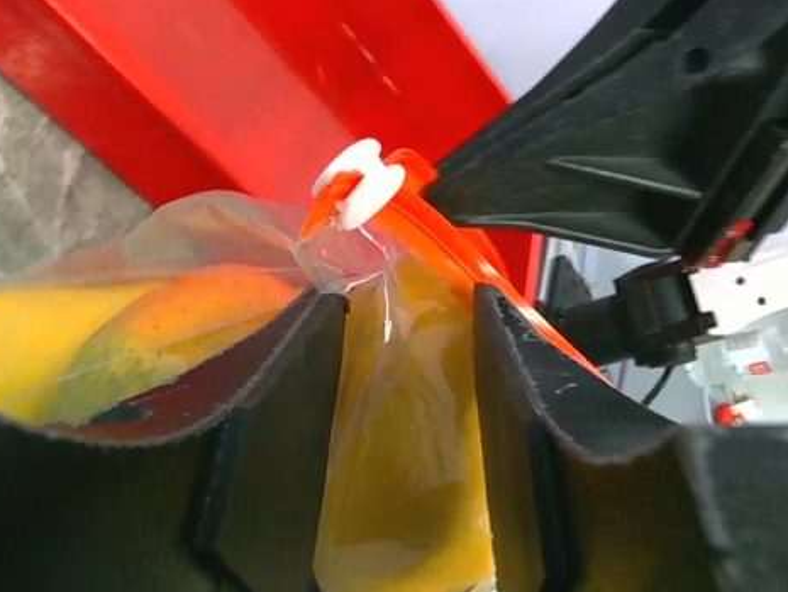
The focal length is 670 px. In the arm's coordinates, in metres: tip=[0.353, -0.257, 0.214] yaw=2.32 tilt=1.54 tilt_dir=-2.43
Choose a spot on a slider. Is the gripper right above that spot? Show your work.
Slider: at (356, 182)
Going straight down, the gripper lands at: (398, 299)
Gap right in the image ~ -0.016 m
Gap up in the image ~ 0.026 m
Image right, in the arm's axes = (cos(yaw), sin(yaw)) = (cos(2.32), sin(2.32)) = (-0.681, 0.732)
Image up, in the arm's axes = (-sin(yaw), cos(yaw)) = (-0.732, -0.681)
Move = gap right * image right + gap up * image up = -0.016 * (-0.681, 0.732) + 0.026 * (-0.732, -0.681) = (-0.008, -0.029) m
Goal = tip + move = (0.353, -0.257) + (-0.008, -0.029) = (0.345, -0.286) m
Distance to move = sqrt((-0.008)**2 + (-0.029)**2) = 0.030 m
Lined up (within 0.02 m)? 0.030 >= 0.02, so no
